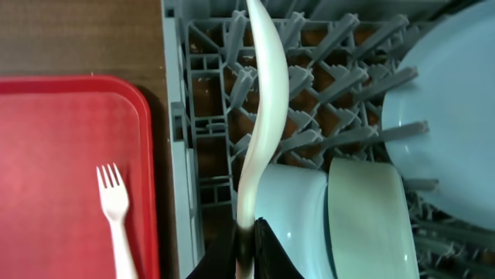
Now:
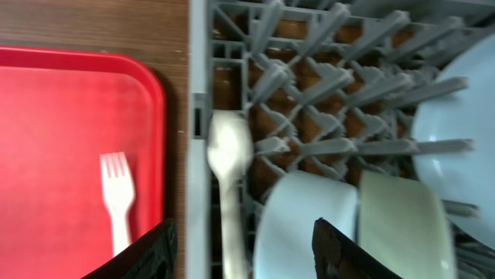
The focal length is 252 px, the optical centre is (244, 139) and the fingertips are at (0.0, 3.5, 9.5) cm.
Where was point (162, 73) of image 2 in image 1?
[148, 88]
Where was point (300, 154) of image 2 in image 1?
[280, 150]
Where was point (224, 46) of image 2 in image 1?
[202, 58]
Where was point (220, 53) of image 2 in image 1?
[199, 65]
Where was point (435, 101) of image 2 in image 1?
[396, 90]
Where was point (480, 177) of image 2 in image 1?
[444, 155]
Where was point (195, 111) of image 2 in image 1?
[174, 118]
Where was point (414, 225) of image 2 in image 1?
[375, 201]
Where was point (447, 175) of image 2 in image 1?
[415, 156]
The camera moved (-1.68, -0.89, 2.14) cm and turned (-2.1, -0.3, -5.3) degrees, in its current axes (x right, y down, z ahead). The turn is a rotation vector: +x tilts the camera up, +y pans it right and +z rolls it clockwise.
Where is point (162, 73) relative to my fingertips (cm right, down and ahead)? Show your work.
In image 1: (148, 88)
Lens distortion: small
Without the rotation = (148, 88) rotated by (2.1, 0.3, 5.3) degrees = (154, 70)
Shift in x = 154 - 162 = -8 px, too small to triangulate
Depth: about 25.6 cm
Right of the camera: about -8.5 cm
Down from the camera: about -6.7 cm
From the fingertips = (right, down, depth) - fingertips = (-8.5, -6.7, 25.6) - (0.0, 3.5, 9.5) = (-8.5, -10.2, 16.1) cm
Between the fingers? no
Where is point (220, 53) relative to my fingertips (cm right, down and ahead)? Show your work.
In image 1: (199, 65)
Lens distortion: small
Without the rotation = (199, 65) rotated by (2.1, 0.3, 5.3) degrees = (207, 51)
Shift in x = 207 - 220 = -13 px
Pixels from centre = 207 - 244 = -37 px
Depth = (focal length * move right - pixels from centre * move ahead) / shift = (252 * (-1.68) - (-37) * 2.14) / (-13) = (-423.36 - (-79.18)) / (-13) = -344.18 / (-13) = 26.5 cm
Right of the camera = (x - centre x) * depth / focal length = (220 - 244) * 26.5 / 252 = -2.5 cm
Down from the camera = (y - centre y) * depth / focal length = (53 - 139) * 26.5 / 252 = -9.0 cm
From the fingertips = (right, down, depth) - fingertips = (-2.5, -9.0, 26.5) - (0.0, 3.5, 9.5) = (-2.5, -12.5, 17.0) cm
Between the fingers? no
